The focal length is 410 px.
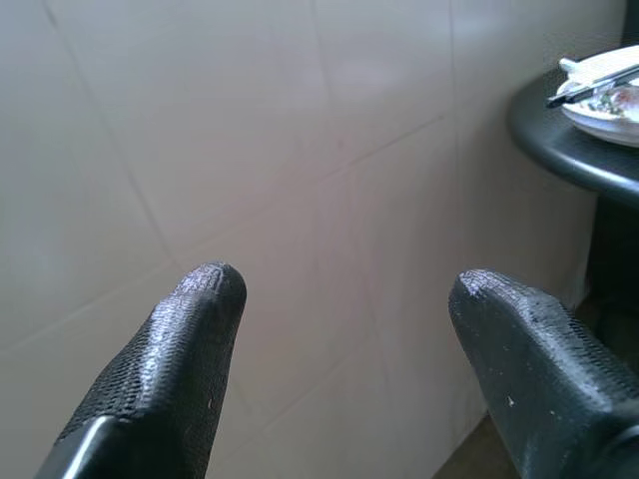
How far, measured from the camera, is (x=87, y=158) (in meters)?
0.27

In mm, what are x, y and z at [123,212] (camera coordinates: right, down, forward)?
(-145, -20, 294)

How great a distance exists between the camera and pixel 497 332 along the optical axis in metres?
0.08

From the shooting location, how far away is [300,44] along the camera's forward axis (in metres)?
0.34

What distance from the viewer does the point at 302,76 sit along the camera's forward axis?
1.150 feet

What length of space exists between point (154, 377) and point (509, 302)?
6.4cm

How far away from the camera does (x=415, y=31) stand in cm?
42.3

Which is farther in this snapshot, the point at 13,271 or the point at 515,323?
the point at 13,271

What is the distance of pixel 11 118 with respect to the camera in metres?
0.23

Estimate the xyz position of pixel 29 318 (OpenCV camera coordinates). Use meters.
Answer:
(-0.203, 0.055, 0.279)

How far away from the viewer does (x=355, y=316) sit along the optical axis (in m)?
0.53

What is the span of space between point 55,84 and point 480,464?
94.1 cm

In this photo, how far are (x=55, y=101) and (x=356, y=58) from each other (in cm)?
25.4

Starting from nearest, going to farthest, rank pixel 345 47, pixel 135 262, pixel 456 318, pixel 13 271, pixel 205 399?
1. pixel 205 399
2. pixel 456 318
3. pixel 13 271
4. pixel 135 262
5. pixel 345 47

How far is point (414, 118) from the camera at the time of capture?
469 mm

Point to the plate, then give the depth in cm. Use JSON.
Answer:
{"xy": [609, 95], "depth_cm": 33.5}

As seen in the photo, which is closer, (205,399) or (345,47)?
(205,399)

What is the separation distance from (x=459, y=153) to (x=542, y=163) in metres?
0.15
